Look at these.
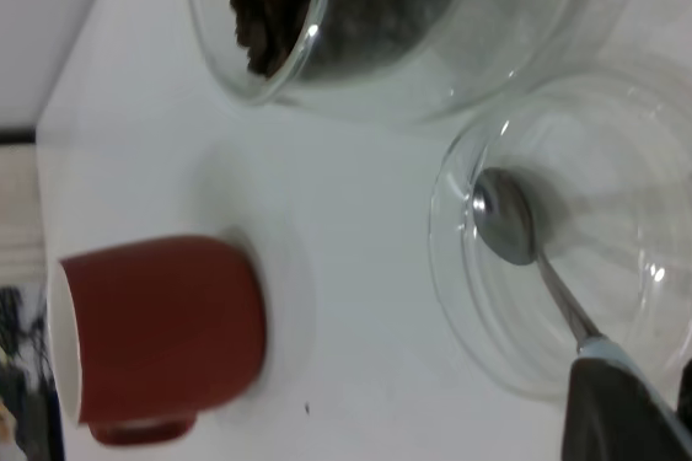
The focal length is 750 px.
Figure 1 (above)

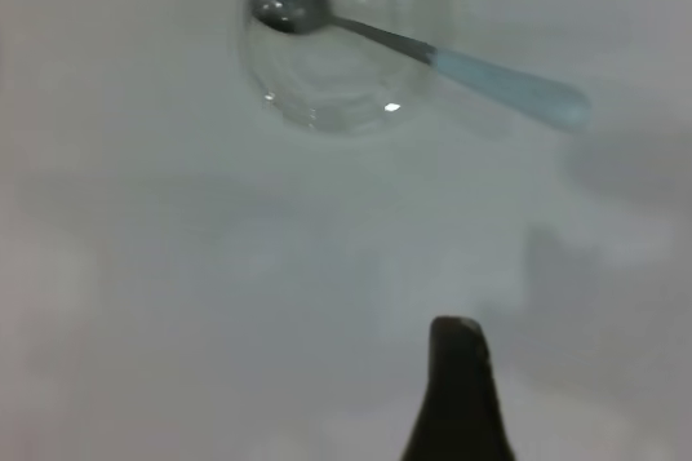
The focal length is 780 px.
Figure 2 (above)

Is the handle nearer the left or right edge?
right

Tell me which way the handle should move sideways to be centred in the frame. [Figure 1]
right

